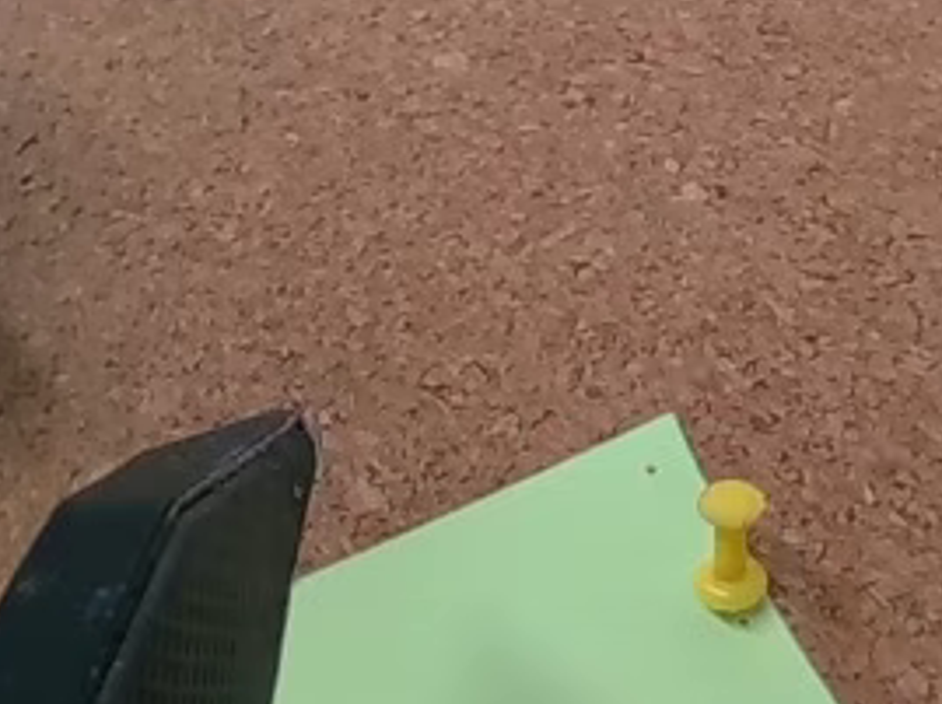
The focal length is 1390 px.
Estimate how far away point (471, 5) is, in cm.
23.3
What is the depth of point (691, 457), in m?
0.16
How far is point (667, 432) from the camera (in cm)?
16.3
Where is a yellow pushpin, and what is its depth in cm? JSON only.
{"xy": [737, 583], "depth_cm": 14.3}
